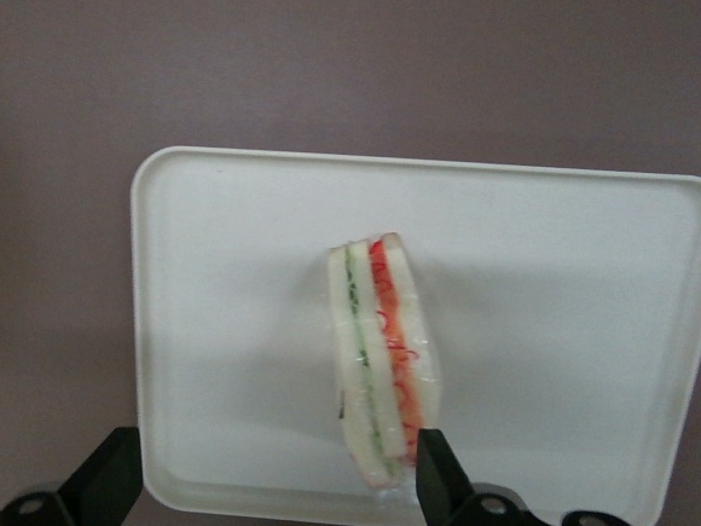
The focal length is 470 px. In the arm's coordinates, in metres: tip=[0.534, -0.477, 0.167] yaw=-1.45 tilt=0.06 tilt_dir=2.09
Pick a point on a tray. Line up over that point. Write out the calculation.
Tray: at (557, 275)
Going straight down, the gripper lands at: (310, 315)
Error right in the picture ≈ 0.166 m
Error up in the picture ≈ 0.028 m
Picture right, in the arm's axes = (cos(yaw), sin(yaw)) = (cos(-1.45), sin(-1.45)) = (0.121, -0.993)
Picture up, in the arm's axes = (-sin(yaw), cos(yaw)) = (0.993, 0.121)
Move = error right * picture right + error up * picture up = 0.166 * (0.121, -0.993) + 0.028 * (0.993, 0.121) = (0.048, -0.161) m
Goal = tip + move = (0.534, -0.477) + (0.048, -0.161) = (0.582, -0.638) m
Length of the move = sqrt(0.048^2 + (-0.161)^2) = 0.168 m
Already lined up (within 0.02 m)? 0.168 >= 0.02, so no
